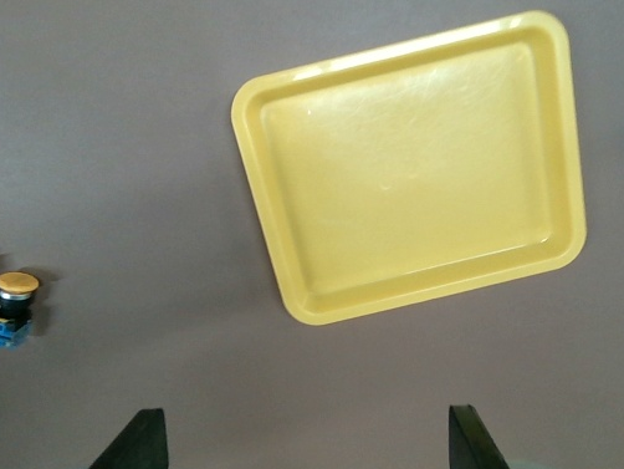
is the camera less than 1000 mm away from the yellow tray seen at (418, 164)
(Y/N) Y
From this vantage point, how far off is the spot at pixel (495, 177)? 508 mm
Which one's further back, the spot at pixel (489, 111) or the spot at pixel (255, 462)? The spot at pixel (255, 462)
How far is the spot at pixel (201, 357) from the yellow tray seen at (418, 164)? 329 mm
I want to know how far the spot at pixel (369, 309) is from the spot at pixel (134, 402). 305 mm
